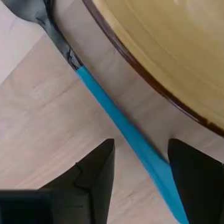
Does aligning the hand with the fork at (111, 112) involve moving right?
no
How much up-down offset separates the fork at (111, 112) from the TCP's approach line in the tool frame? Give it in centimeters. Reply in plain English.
2.3 cm up.
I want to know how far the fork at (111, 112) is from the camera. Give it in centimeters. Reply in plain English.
9.8 cm or so.
